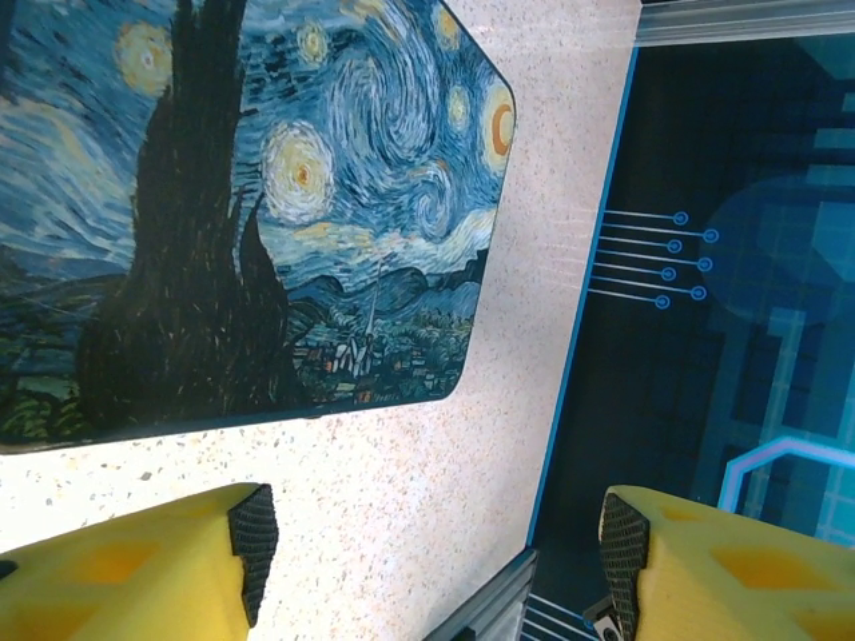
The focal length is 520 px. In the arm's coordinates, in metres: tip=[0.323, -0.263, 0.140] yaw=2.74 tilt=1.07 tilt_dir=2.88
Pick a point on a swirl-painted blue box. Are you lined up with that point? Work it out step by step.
Swirl-painted blue box: at (250, 190)
Where the gripper would land if it went straight down: (229, 429)
Offset right in the image ≈ 0.014 m
Offset up in the image ≈ 0.052 m
Image right, in the arm's axes = (cos(yaw), sin(yaw)) = (cos(2.74), sin(2.74)) = (-0.920, 0.391)
Image up, in the arm's axes = (-sin(yaw), cos(yaw)) = (-0.391, -0.920)
Move = offset right * image right + offset up * image up = 0.014 * (-0.920, 0.391) + 0.052 * (-0.391, -0.920) = (-0.033, -0.042) m
Target = tip + move = (0.323, -0.263) + (-0.033, -0.042) = (0.290, -0.305) m
Length of the move = sqrt((-0.033)^2 + (-0.042)^2) = 0.053 m
Lined up (within 0.02 m)? 0.053 >= 0.02, so no
